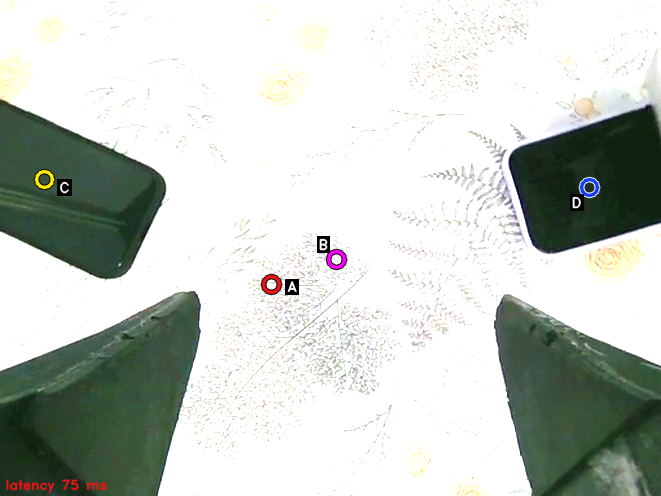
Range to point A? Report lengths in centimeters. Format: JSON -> {"answer_cm": 31.9}
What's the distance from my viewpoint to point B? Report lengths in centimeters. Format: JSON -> {"answer_cm": 31.9}
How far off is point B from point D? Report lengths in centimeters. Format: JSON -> {"answer_cm": 16.2}
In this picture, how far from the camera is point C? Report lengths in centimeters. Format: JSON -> {"answer_cm": 32.1}
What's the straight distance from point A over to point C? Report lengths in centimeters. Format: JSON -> {"answer_cm": 15.7}
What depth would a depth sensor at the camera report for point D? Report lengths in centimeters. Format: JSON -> {"answer_cm": 30.2}
